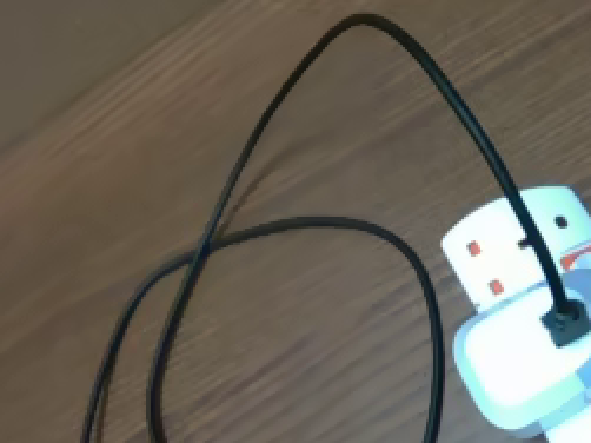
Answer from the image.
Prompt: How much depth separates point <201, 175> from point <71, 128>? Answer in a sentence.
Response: Relative to point <201, 175>, point <71, 128> is further back by 7.6 cm.

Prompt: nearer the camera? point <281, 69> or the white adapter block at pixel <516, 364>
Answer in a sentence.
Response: Between point <281, 69> and the white adapter block at pixel <516, 364>, the one that comes first in depth is the white adapter block at pixel <516, 364>.

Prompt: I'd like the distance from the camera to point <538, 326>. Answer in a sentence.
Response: The distance from the camera to point <538, 326> is 28.9 cm.

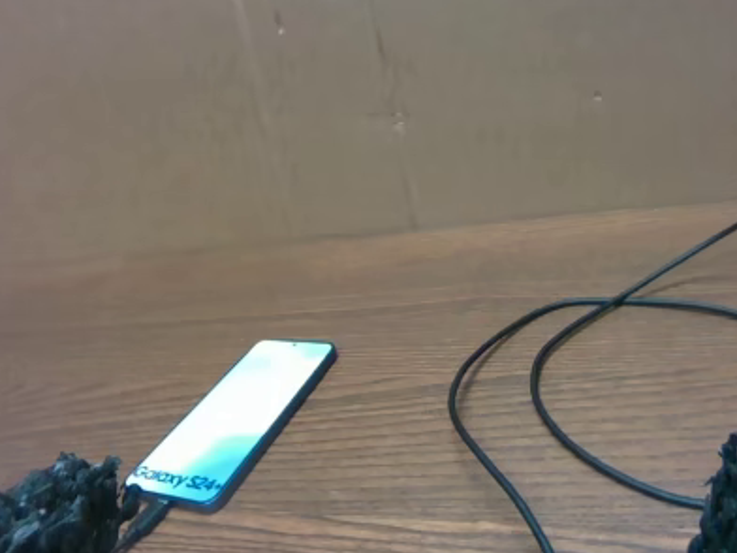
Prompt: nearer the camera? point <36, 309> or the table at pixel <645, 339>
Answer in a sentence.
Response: Between point <36, 309> and the table at pixel <645, 339>, the one that comes first in depth is the table at pixel <645, 339>.

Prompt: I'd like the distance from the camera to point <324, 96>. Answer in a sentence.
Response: The distance from the camera to point <324, 96> is 62.1 cm.

